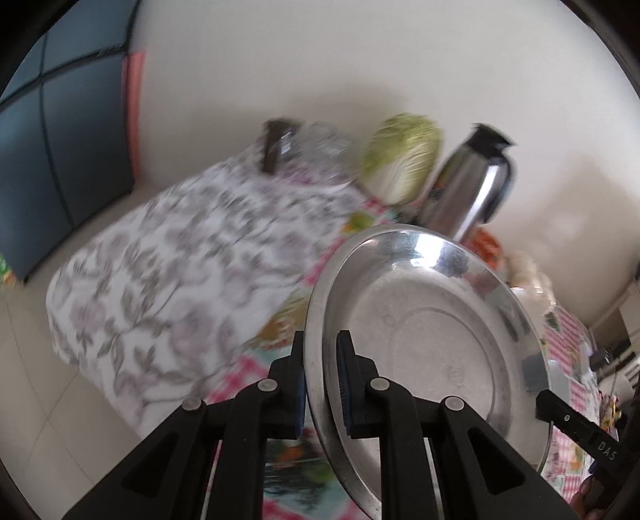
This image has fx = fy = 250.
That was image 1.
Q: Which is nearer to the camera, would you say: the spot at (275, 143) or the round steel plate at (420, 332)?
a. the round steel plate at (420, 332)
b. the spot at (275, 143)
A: a.
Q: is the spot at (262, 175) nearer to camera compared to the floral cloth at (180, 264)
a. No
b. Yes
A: a.
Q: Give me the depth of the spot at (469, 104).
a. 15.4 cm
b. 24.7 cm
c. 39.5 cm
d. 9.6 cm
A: c.
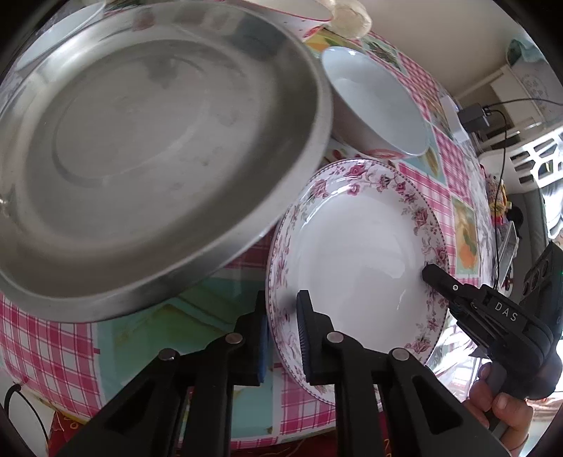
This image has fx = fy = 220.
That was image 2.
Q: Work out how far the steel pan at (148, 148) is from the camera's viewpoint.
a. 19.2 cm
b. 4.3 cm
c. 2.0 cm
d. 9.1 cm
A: d.
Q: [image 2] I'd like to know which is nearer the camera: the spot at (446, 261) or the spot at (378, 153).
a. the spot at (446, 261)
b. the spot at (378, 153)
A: b.
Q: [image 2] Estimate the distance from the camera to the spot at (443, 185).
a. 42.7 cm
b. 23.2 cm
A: b.
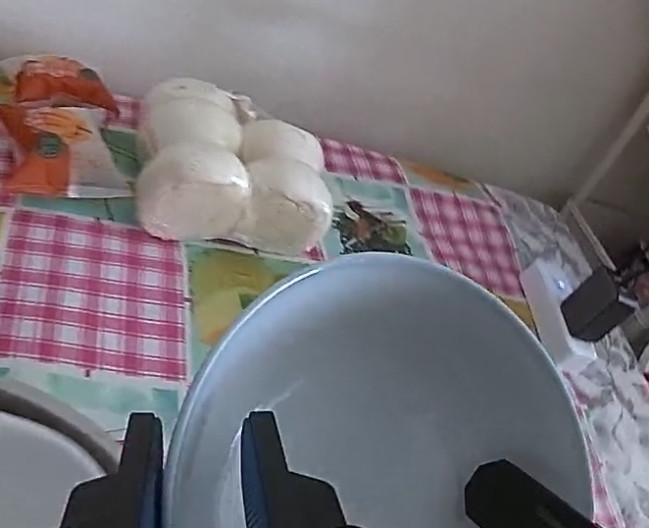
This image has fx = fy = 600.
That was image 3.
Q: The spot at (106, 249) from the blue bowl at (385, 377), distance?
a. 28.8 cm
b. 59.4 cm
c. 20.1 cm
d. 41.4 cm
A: a.
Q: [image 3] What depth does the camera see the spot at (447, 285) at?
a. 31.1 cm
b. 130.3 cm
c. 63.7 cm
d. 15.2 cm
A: d.
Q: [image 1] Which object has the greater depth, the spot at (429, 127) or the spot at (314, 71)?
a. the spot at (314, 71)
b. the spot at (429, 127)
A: a.
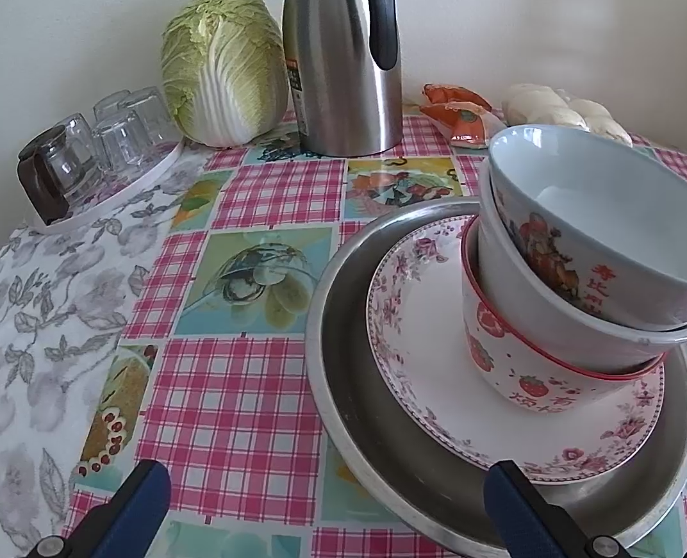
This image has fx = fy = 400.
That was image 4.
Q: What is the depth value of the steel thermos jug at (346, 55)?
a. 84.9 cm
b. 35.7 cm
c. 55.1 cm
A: b.
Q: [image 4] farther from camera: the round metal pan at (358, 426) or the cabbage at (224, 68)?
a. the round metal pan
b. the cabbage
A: b.
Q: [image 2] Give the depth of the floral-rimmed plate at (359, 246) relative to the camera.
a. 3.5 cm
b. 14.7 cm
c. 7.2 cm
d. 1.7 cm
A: b.
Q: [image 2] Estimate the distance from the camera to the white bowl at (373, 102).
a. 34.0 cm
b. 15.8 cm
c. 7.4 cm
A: b.
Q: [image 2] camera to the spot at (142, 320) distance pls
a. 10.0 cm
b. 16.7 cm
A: a.
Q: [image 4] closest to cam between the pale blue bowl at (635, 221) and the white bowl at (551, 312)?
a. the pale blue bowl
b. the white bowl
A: b.
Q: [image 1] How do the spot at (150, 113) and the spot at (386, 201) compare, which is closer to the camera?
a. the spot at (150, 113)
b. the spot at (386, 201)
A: b.
